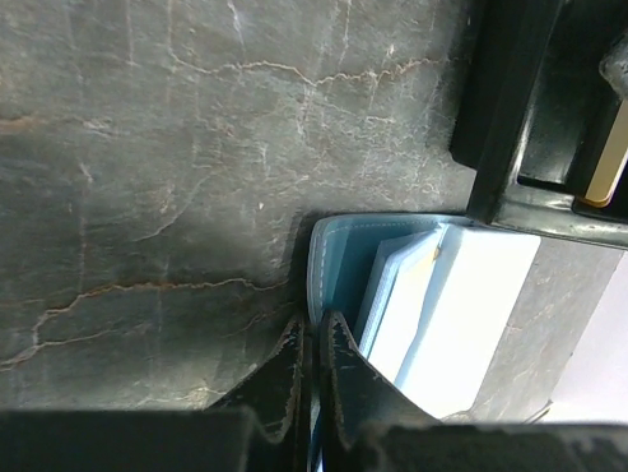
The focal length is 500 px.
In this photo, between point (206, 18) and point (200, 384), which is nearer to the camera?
point (206, 18)

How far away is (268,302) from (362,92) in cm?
6.1

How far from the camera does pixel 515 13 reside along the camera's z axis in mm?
148

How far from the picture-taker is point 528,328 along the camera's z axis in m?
0.397

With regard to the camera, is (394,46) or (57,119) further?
(394,46)

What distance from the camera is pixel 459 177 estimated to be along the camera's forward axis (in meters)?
0.195

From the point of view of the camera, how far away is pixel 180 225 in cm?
10.5

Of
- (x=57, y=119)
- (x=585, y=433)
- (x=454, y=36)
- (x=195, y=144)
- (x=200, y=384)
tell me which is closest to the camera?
(x=585, y=433)

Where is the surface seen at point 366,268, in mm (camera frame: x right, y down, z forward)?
(16, 10, 153)

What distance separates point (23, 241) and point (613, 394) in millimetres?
774

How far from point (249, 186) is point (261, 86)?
2.2 centimetres

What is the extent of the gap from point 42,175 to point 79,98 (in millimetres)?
14

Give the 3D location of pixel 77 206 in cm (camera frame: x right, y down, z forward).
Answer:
(-4.1, -0.5, 8.7)

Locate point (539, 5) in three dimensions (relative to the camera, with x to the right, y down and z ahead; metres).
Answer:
(0.058, -0.059, 0.128)

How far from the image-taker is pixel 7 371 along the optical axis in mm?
89

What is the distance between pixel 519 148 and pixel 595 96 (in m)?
0.025

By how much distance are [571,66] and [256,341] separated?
0.367 ft

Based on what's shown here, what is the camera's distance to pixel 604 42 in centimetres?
13.1

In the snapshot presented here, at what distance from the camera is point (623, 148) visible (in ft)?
0.437

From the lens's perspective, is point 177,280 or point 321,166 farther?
point 321,166

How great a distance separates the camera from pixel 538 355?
1.581 ft

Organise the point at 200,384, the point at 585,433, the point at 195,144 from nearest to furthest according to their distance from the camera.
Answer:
the point at 585,433
the point at 195,144
the point at 200,384

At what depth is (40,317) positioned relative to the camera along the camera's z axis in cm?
9.0
